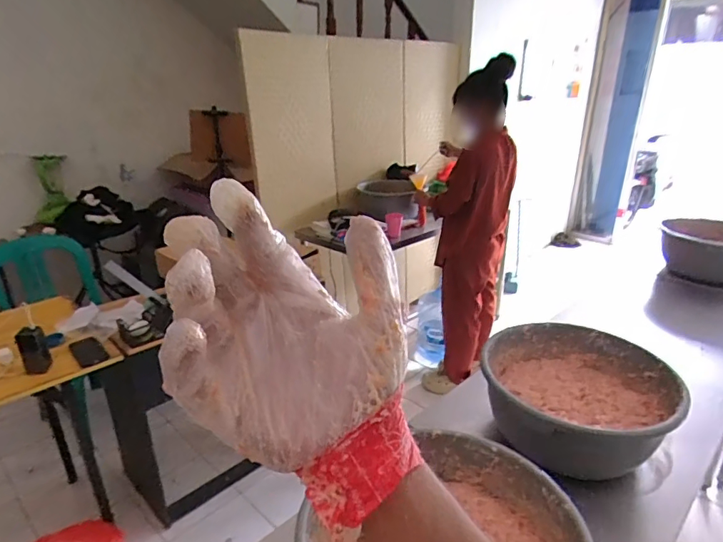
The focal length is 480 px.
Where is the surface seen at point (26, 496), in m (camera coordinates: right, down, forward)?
(-1.344, 0.902, 1.913)

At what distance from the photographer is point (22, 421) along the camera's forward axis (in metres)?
2.161

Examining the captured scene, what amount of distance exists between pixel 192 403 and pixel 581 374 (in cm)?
102.4

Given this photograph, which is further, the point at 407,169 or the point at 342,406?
the point at 407,169

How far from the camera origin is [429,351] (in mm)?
2663

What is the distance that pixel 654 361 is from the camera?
3.320ft

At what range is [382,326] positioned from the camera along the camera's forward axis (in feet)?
0.844

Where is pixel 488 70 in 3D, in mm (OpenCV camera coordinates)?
(555, -878, 2092)

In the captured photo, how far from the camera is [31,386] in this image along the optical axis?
1325mm

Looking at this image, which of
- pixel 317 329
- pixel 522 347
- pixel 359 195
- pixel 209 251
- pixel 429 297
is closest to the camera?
pixel 209 251

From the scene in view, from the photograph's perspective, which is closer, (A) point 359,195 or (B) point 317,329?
(B) point 317,329

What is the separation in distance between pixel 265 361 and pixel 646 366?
1.015 m

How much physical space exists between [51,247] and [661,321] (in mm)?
2452

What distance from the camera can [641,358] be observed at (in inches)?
40.61

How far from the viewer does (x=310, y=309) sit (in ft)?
0.890

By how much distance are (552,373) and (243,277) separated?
98.0 cm

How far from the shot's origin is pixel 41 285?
2210 millimetres

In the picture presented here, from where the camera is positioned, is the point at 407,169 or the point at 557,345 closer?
the point at 557,345

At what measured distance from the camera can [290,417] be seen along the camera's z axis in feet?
0.800

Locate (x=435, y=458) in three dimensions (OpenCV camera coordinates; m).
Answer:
(0.123, 0.312, 0.794)

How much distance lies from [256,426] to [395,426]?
0.074 metres

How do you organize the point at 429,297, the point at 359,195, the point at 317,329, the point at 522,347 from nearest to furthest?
the point at 317,329, the point at 522,347, the point at 359,195, the point at 429,297

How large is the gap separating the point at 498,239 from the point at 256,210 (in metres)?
2.110
